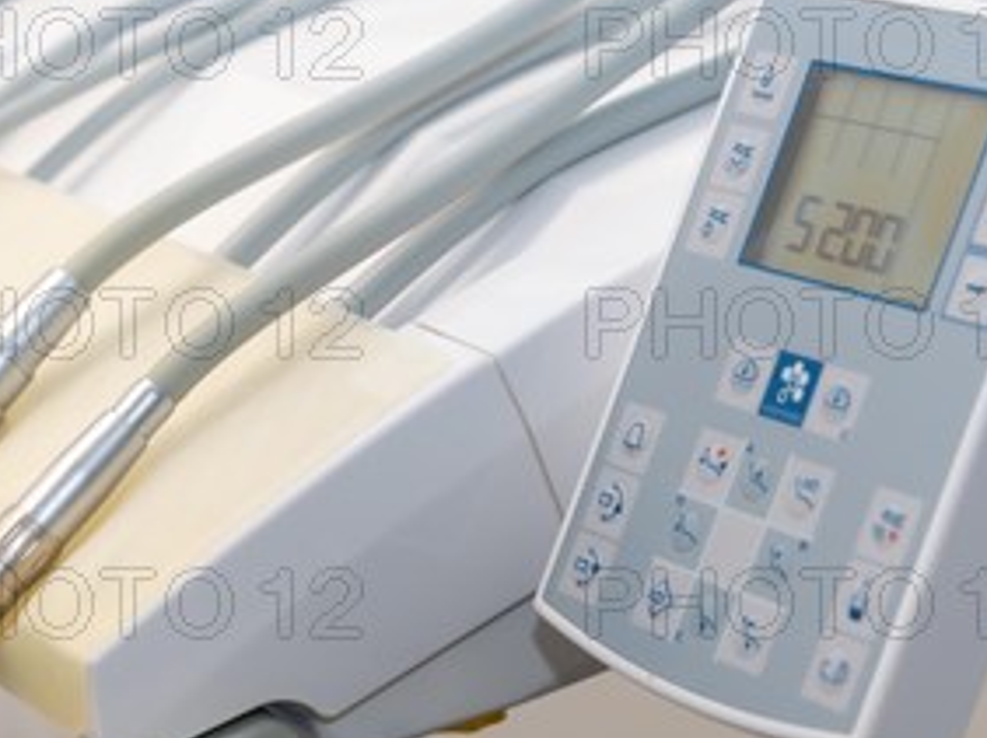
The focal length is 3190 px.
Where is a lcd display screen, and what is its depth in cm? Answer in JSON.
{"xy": [873, 183], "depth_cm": 62.4}
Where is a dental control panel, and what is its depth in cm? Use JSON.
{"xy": [866, 365], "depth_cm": 61.0}
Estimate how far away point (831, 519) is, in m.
0.603
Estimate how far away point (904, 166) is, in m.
0.620
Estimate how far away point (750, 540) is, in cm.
61.4
